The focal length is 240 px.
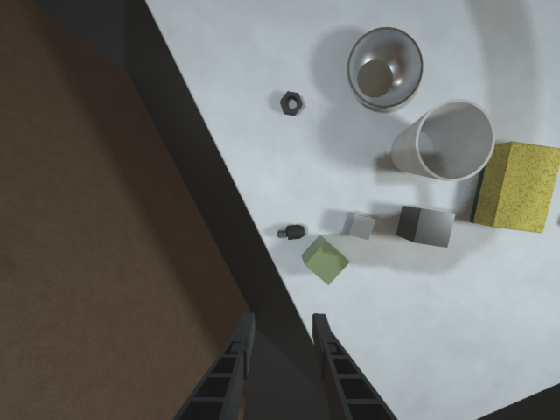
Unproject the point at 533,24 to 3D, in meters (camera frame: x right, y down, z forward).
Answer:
(0.339, -0.248, 0.319)

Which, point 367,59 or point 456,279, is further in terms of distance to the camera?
point 456,279

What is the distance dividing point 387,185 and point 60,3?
1.289m

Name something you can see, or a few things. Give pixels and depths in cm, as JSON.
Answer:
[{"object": "nut", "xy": [293, 97], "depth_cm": 31.4}, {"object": "plug", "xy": [291, 232], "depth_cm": 32.1}, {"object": "cup", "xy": [446, 142], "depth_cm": 30.7}, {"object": "sponge", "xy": [516, 186], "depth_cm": 30.4}, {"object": "block", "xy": [324, 260], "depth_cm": 30.4}, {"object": "cube", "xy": [425, 226], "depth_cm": 29.9}]

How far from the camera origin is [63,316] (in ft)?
1.001

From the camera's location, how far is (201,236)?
2.802 ft

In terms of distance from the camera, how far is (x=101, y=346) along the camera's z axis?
33.5 centimetres

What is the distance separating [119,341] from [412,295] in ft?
1.473

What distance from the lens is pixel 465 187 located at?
340mm

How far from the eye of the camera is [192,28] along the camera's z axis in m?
0.310

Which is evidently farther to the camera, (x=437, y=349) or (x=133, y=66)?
(x=133, y=66)

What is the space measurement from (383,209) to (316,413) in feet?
3.757

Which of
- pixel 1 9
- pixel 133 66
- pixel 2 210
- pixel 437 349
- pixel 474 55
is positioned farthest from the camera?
pixel 133 66

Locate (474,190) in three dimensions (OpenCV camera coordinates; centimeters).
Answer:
(27.8, -2.8, 34.1)

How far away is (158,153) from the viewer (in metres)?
0.822

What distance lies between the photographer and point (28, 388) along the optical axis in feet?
0.800

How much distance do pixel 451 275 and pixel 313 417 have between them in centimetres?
108.5

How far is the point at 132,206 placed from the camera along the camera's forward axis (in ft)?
1.791
